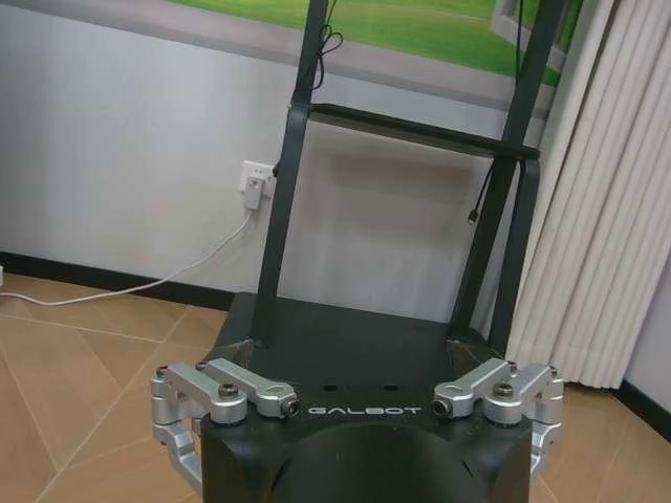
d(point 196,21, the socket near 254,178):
0.400m
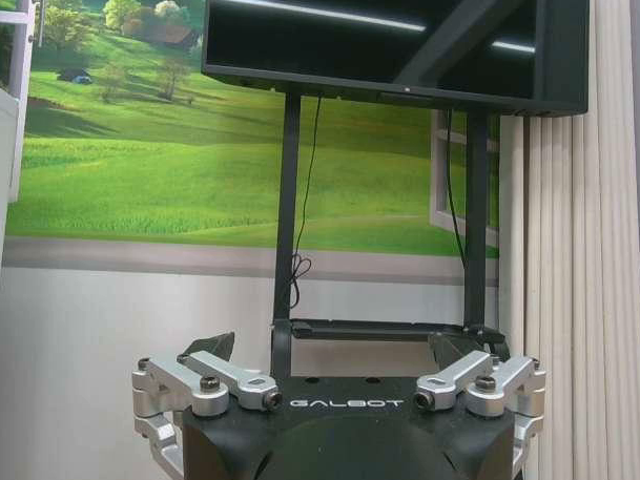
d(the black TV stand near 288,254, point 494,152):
0.704m
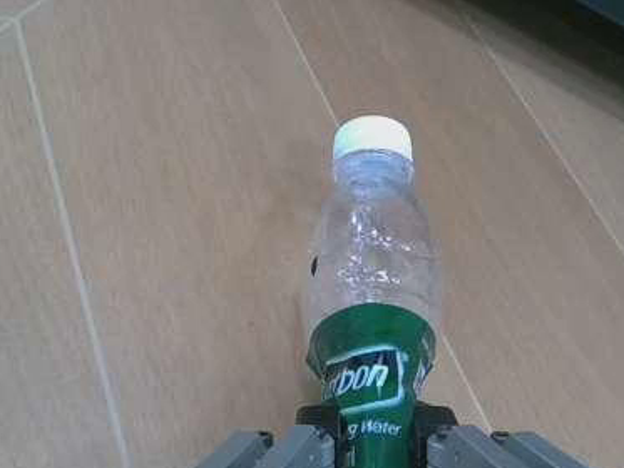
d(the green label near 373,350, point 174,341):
0.093m
